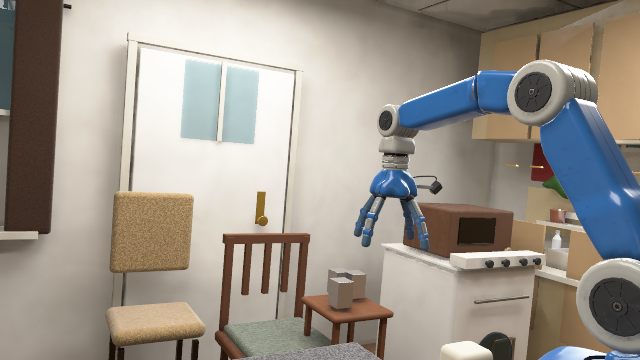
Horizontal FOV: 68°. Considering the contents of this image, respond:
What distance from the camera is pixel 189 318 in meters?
2.490

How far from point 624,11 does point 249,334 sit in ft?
9.456

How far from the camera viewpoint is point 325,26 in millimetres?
3484

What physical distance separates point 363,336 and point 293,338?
5.158ft

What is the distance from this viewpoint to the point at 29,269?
2.687m

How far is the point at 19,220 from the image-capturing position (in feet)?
8.368

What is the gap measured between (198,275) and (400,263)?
128.2 cm

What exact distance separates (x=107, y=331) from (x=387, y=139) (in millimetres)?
2608

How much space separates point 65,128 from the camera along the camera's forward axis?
2.718 metres

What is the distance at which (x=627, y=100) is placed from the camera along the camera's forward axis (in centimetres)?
278.8

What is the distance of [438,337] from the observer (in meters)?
2.646

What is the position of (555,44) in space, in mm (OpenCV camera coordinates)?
(1595, -918, 3209)

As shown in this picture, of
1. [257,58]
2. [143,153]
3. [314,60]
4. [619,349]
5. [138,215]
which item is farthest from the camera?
[314,60]

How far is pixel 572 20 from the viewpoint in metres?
3.140

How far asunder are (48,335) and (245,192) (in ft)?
4.643

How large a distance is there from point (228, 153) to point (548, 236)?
271.7cm

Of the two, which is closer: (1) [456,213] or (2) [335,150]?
(1) [456,213]

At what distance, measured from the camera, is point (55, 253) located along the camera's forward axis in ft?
9.003

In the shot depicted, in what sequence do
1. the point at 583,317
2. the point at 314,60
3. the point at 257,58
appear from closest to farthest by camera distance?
the point at 583,317
the point at 257,58
the point at 314,60

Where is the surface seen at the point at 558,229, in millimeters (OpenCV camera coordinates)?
(1857, 385, 3688)

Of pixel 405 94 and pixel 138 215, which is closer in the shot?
pixel 138 215

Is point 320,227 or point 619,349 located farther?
point 320,227

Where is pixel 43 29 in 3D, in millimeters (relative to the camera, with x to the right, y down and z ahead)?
(-1479, -805, 2534)
